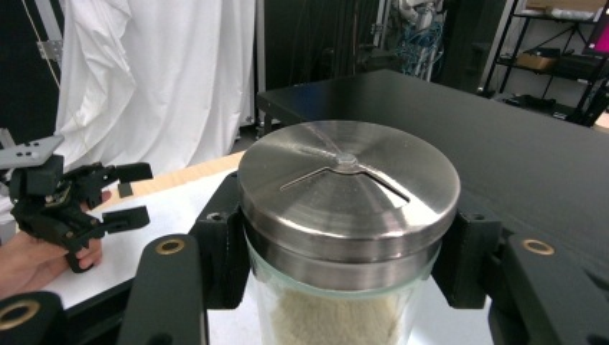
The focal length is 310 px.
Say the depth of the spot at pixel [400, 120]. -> 0.267 m
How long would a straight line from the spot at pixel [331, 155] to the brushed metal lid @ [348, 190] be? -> 0.016 m
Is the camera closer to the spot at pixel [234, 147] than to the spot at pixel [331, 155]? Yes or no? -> No
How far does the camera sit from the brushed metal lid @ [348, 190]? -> 0.074 m
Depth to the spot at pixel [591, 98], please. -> 2.226 m
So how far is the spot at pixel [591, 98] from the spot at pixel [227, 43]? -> 2.536 m
